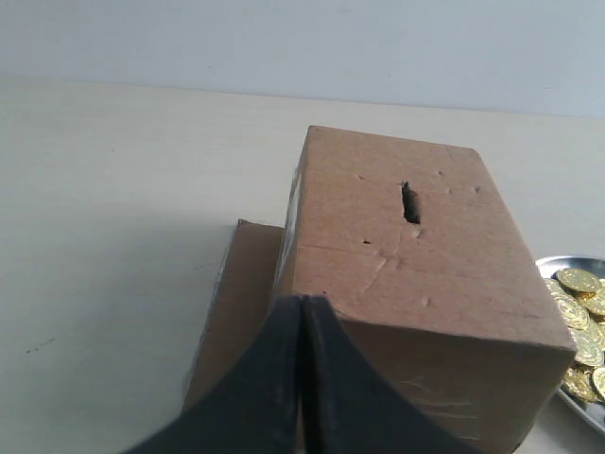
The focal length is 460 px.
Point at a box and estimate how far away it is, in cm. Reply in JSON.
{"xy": [416, 274], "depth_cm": 23.8}
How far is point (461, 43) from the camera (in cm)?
66.5
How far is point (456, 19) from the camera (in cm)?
64.3
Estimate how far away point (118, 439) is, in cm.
26.1
